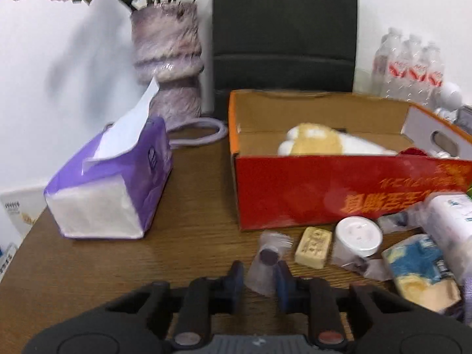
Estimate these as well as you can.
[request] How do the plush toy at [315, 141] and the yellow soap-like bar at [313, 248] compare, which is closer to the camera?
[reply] The yellow soap-like bar
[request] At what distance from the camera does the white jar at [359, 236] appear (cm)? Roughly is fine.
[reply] 19cm
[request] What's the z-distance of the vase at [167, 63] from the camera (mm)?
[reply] 346mm
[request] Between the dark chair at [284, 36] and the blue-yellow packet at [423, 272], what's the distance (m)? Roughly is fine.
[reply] 0.41m
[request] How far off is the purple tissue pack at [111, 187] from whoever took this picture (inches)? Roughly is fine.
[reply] 7in
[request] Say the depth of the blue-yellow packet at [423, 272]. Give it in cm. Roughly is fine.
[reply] 15cm
